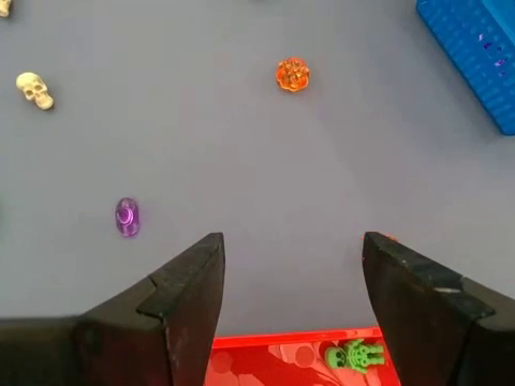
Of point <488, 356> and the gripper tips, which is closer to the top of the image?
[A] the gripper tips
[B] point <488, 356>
A
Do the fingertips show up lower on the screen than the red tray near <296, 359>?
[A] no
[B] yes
A
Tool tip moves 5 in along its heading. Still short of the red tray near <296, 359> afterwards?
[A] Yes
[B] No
B
